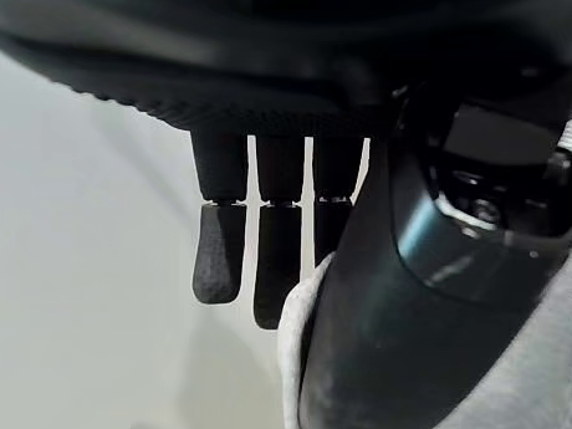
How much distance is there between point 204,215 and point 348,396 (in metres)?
0.085

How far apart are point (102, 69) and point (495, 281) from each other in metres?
0.072

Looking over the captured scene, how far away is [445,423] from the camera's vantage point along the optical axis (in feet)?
0.391

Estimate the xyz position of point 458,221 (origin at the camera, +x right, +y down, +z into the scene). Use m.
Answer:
(0.027, 0.001, 0.056)

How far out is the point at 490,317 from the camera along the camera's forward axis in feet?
0.203

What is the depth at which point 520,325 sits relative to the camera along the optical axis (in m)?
0.063

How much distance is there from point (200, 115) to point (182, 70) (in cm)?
2.0

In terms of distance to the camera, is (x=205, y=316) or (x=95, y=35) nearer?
(x=95, y=35)

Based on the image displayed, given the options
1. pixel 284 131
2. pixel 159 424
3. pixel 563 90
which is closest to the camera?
pixel 563 90

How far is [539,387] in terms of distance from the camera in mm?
116

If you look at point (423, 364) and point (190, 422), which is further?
point (190, 422)

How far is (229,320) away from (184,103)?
34.6 centimetres

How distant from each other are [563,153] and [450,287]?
3.3 cm

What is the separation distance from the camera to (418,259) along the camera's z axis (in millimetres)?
61

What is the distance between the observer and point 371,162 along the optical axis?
2.77 inches

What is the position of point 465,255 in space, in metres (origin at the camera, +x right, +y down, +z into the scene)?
(0.029, 0.007, 0.058)

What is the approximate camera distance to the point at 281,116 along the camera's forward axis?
3.12 inches

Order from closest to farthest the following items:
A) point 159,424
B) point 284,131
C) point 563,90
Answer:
point 563,90 → point 284,131 → point 159,424

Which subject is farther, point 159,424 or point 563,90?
point 159,424

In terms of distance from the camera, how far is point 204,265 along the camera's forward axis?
0.139 m

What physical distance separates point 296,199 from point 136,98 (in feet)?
0.271

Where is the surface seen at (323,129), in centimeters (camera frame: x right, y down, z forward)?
(0.9, -1.9, 8.3)

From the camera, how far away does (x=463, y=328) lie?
0.064 m
